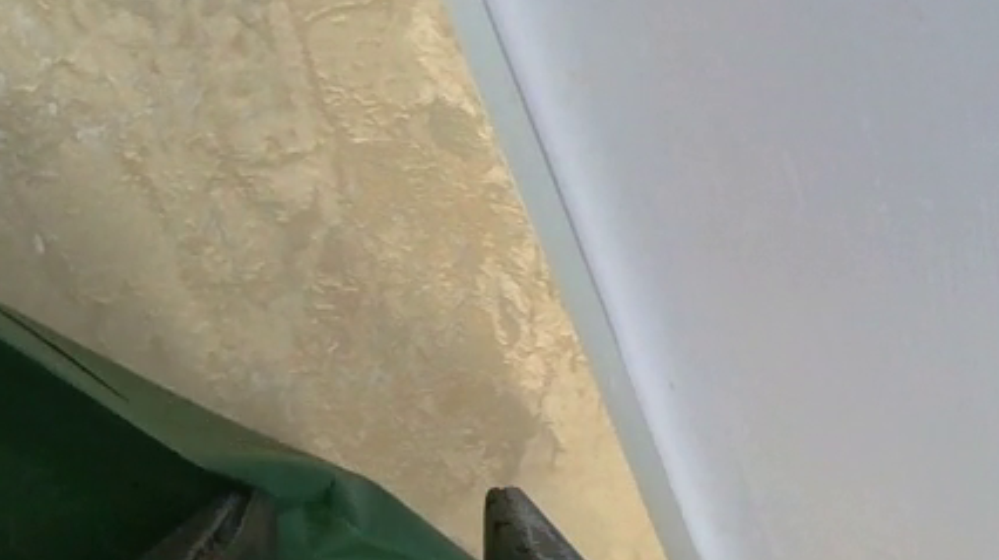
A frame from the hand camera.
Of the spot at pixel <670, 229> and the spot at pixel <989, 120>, the spot at pixel <989, 120> is higher.
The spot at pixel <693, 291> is 2.5 cm above the floor.
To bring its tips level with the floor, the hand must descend 8.6 cm.
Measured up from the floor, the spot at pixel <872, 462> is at 7.1 cm.
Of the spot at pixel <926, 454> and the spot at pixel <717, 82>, the spot at pixel <717, 82> is lower.
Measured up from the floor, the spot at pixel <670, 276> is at 1.8 cm.
